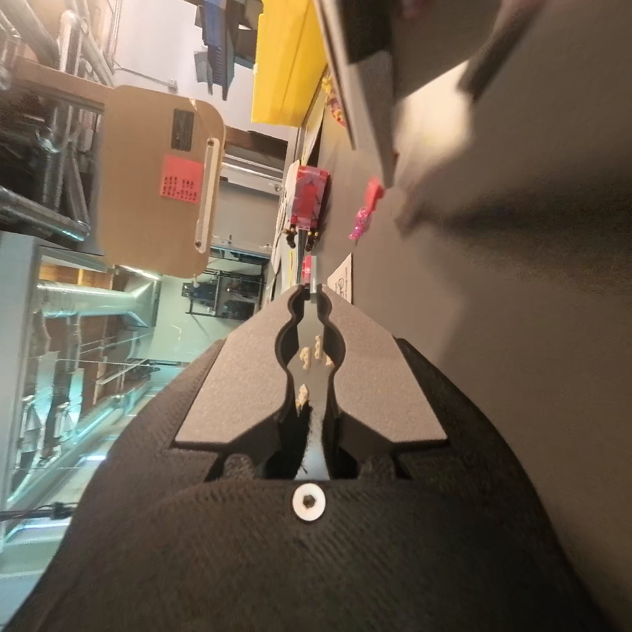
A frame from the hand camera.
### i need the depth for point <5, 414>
92in or so.

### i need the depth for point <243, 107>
167in or so.

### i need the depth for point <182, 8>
167in or so.

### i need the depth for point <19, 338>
92in or so.

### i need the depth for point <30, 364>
114in or so.

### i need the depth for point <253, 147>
109in or so.

